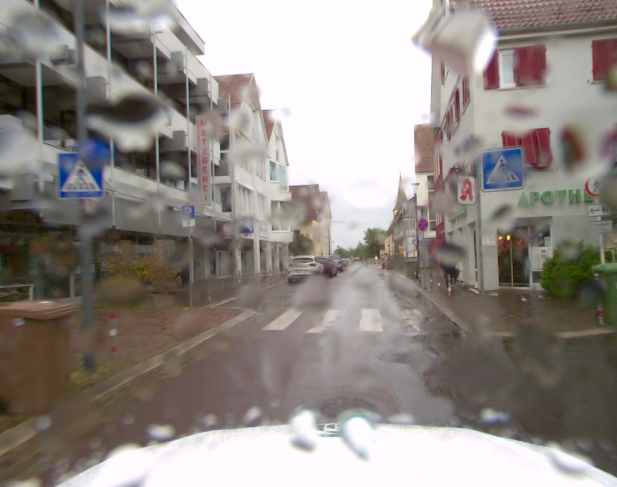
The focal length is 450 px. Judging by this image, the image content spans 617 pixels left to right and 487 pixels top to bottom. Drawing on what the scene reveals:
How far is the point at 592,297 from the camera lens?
769 cm

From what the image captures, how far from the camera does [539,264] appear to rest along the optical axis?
14.0 metres

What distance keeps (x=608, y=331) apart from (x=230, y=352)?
6362mm

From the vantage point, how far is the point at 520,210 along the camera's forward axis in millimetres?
13304

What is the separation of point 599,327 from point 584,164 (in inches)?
310

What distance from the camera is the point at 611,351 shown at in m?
7.46

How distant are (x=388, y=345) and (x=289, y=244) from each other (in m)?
40.7

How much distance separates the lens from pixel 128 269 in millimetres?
13190

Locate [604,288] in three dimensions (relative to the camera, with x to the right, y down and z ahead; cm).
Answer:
(526, 79, 766)

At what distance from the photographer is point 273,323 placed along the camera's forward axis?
10156mm

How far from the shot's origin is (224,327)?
9680 mm

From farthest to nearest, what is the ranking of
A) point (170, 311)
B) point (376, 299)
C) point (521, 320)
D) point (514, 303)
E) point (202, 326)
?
point (376, 299) > point (170, 311) > point (514, 303) > point (202, 326) > point (521, 320)

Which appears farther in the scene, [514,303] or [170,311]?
[170,311]

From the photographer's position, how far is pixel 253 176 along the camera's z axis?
34819 mm

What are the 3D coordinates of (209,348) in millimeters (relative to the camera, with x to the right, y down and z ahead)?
(-1628, 1744, 7523)

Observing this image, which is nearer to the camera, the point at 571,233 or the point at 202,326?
the point at 202,326

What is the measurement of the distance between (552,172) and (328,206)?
62.9 m

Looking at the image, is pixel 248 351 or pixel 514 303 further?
pixel 514 303

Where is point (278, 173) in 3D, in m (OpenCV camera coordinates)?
(-2.48, -6.06, 39.97)

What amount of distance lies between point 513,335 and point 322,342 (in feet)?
11.1

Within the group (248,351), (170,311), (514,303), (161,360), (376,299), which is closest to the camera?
(161,360)

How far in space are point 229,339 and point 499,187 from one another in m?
5.91

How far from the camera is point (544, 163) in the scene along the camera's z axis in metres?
13.7
